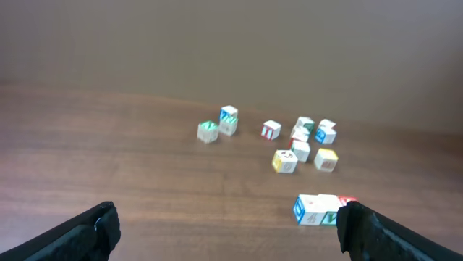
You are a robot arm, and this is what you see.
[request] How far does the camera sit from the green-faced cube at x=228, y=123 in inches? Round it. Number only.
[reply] 19
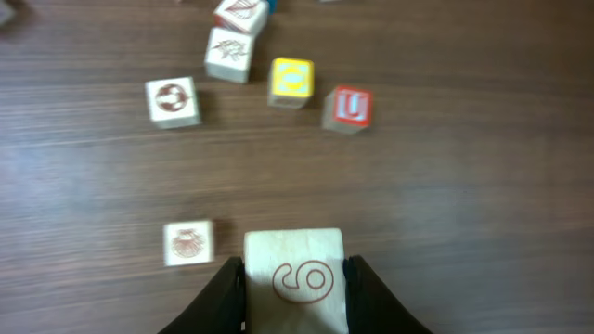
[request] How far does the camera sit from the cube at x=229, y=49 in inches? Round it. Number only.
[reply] 9
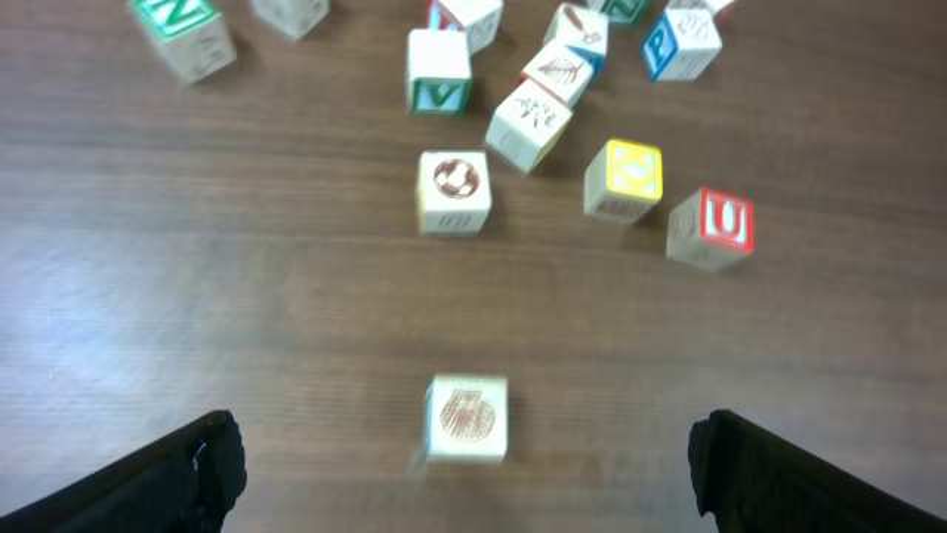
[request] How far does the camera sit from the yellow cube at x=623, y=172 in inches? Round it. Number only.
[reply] 9
